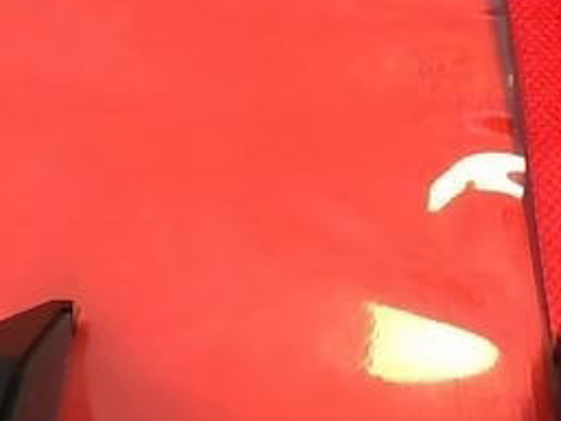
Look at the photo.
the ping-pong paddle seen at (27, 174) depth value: 145 millimetres
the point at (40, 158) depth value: 146 millimetres
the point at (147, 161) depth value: 149 millimetres
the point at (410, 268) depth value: 140 millimetres
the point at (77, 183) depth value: 146 millimetres
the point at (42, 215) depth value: 142 millimetres
